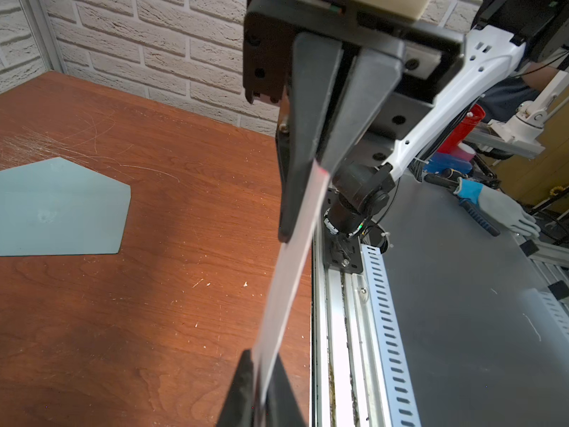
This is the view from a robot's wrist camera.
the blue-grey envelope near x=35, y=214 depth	32.4 centimeters.
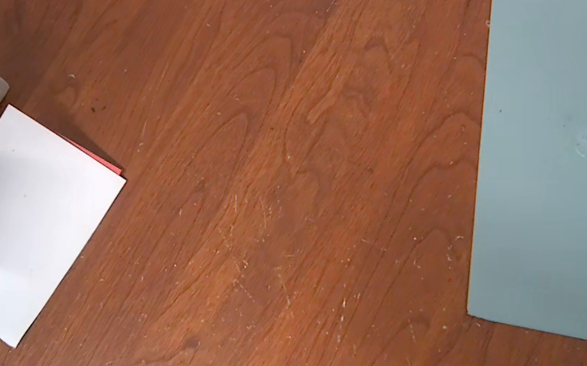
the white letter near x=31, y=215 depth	30.6 centimeters.
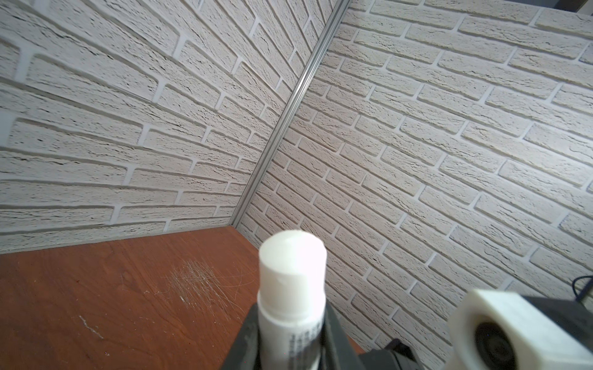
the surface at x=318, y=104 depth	74.3 centimeters.
